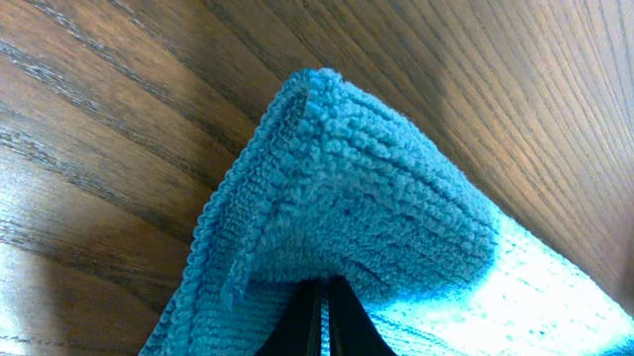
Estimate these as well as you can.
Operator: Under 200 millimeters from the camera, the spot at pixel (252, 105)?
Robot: Yep
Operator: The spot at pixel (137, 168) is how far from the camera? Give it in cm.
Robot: 7.0 centimeters or so.
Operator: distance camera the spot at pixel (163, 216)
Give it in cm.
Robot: I'd estimate 7.4 centimeters.
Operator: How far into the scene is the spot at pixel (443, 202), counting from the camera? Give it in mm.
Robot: It's 95 millimeters away.
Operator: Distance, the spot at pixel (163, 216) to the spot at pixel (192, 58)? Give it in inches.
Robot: Straight line: 1.4 inches.
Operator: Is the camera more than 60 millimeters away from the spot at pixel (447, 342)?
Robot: Yep
